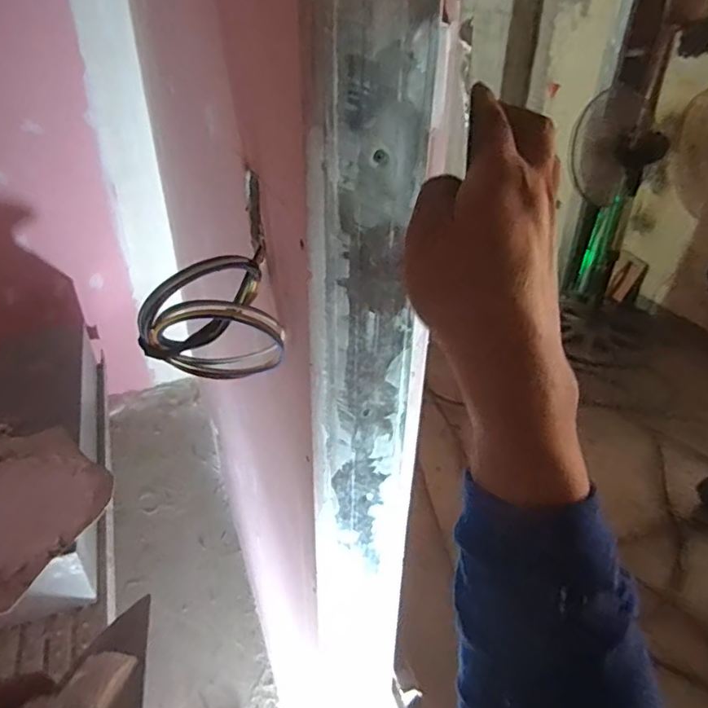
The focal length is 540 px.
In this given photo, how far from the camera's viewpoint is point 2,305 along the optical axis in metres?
2.038

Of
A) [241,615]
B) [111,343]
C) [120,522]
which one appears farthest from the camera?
[111,343]

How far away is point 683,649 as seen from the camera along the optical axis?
1692 millimetres

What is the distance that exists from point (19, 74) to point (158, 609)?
6.230 feet

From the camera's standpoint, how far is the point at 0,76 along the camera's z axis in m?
1.718

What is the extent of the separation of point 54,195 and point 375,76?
208.6 cm

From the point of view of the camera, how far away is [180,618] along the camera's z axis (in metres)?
1.619

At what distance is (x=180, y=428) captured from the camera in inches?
89.94

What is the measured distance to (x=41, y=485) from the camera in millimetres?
1261

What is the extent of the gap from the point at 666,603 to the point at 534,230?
1.888 m

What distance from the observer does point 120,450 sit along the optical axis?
6.969 feet

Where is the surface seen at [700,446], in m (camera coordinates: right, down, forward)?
(1.166, 0.313, 2.073)

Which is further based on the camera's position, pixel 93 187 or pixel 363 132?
pixel 93 187

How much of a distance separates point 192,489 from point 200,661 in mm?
629

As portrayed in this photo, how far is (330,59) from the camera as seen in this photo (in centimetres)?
29.9

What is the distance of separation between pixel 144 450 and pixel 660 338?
2.206m

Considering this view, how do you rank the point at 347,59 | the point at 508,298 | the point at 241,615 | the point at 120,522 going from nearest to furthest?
the point at 508,298 < the point at 347,59 < the point at 241,615 < the point at 120,522

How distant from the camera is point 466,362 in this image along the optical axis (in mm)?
249

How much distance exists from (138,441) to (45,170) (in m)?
1.157

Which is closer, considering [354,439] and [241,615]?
[354,439]

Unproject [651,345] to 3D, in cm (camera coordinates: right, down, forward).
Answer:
(124.0, -4.1, 251.7)

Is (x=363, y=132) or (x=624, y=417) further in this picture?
(x=624, y=417)

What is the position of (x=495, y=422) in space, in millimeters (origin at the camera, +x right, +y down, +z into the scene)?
(60, 29, 248)
